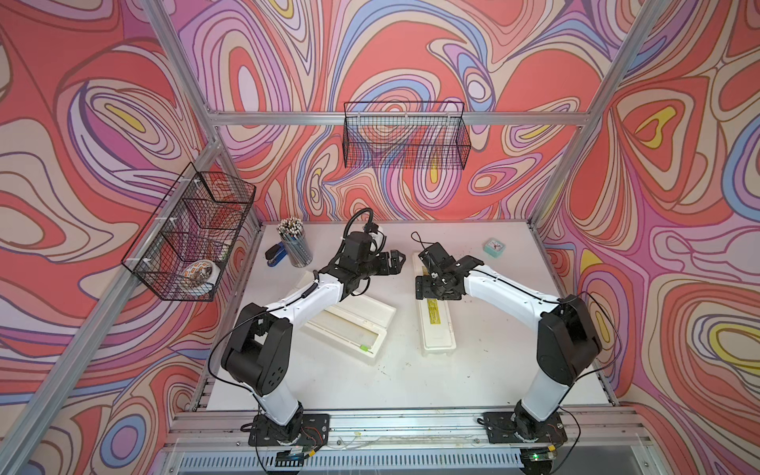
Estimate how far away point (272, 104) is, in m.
0.897
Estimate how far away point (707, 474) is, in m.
0.611
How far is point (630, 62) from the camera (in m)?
0.778
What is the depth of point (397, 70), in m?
0.836
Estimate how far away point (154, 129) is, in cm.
71.4
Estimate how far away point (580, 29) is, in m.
0.755
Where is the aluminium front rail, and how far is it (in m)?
(410, 444), 0.736 m
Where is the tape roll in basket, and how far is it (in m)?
(201, 270), 0.743 m
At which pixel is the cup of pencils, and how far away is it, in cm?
(291, 230), 95.3 cm
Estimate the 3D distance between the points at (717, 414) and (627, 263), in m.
0.357
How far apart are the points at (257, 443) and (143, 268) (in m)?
0.500
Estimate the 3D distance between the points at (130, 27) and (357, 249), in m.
0.704
